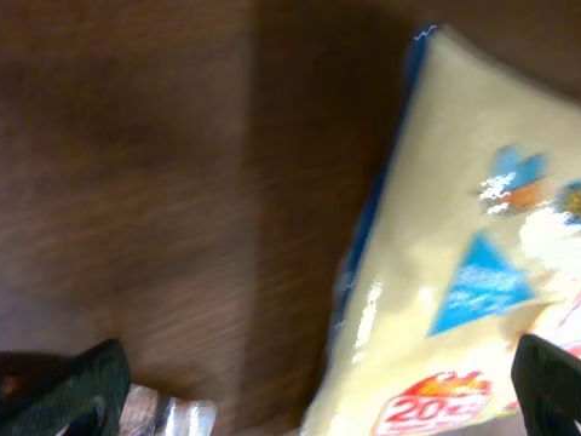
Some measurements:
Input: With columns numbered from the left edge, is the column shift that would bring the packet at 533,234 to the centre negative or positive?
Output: negative
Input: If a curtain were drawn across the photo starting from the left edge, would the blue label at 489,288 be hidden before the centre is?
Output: no
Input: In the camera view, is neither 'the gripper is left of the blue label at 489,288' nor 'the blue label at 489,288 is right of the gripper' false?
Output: yes
